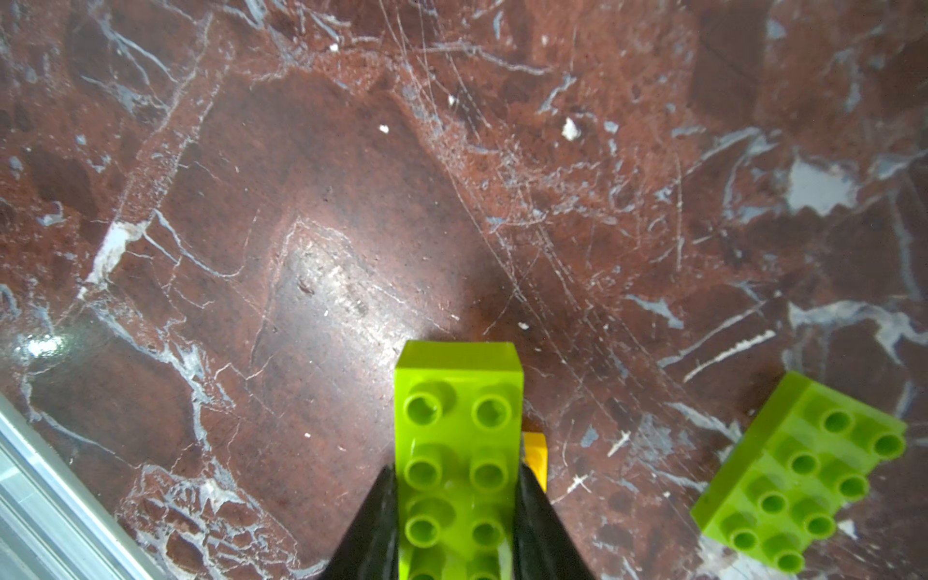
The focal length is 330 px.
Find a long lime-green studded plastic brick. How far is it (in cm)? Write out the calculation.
Pixel: (456, 381)
Endpoints: (396, 460), (518, 460)
Size in the image = 518 - 396 = 122 px
True size ≈ 3.0 cm
Depth = focal length * true size / size in the image = 330 * 3.0 / 122 = 8.1 cm
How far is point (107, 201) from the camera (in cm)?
14.0
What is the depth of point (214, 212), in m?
0.13
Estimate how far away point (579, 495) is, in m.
0.14
